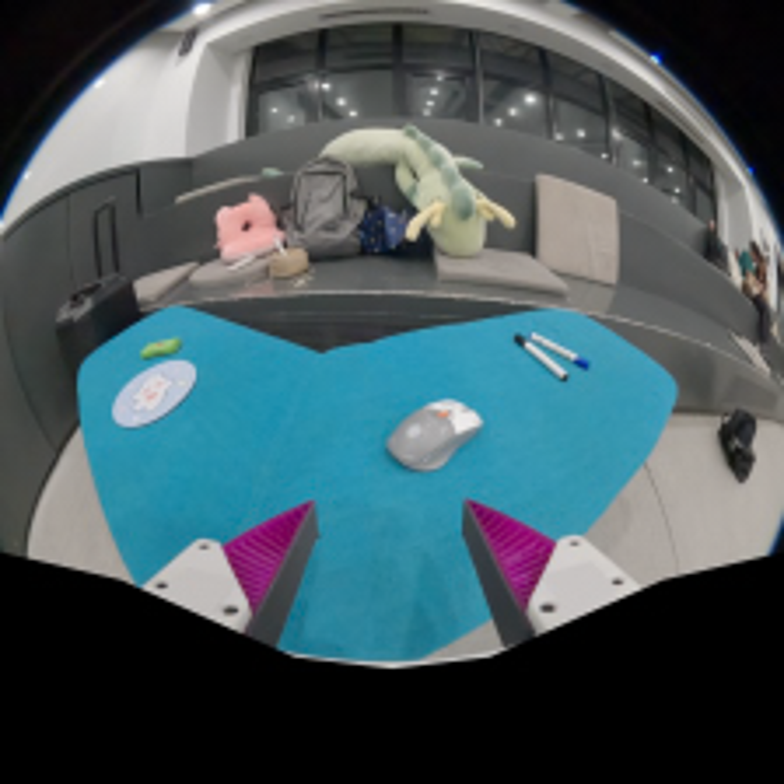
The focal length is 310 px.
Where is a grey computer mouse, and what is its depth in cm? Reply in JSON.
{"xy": [425, 439], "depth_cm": 33.9}
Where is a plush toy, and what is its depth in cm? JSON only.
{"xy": [453, 211], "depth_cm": 88.4}
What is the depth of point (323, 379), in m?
0.475
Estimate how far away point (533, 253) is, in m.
1.211
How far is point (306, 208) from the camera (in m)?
1.016
